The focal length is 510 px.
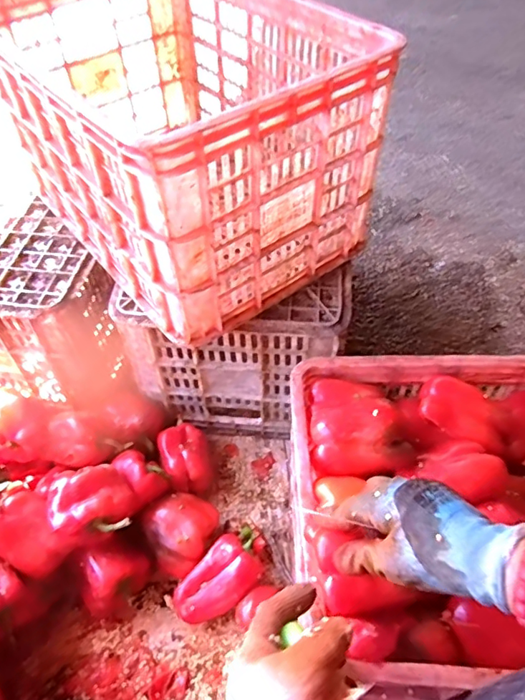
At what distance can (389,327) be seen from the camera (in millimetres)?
1092

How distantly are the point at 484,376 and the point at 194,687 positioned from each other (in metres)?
0.561

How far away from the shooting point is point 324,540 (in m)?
0.472

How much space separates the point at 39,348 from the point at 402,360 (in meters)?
0.554

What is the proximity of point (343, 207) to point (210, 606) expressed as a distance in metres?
0.574

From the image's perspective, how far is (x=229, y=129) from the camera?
0.488m

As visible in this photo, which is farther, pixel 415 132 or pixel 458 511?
pixel 415 132

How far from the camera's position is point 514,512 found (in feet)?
1.793

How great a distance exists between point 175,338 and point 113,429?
0.232 meters

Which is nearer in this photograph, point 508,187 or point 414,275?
point 414,275

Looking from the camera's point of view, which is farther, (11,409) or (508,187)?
(508,187)

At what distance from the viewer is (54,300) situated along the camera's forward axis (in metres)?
0.738

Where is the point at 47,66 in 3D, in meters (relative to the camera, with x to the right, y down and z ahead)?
(-0.340, -0.449, 0.806)

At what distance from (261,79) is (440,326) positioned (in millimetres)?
608

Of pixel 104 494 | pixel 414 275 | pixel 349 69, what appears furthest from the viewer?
pixel 414 275

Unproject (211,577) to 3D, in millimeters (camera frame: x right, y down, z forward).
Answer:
(-70, 312, 702)

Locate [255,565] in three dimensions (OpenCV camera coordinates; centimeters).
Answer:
(-1.0, 30.3, 72.1)

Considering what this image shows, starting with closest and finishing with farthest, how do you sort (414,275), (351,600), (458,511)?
(458,511) < (351,600) < (414,275)

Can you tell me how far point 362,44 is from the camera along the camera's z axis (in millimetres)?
623

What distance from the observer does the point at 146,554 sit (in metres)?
0.756

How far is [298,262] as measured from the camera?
722mm

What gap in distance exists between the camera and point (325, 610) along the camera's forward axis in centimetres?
46.4

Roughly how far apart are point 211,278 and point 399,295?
0.665 metres
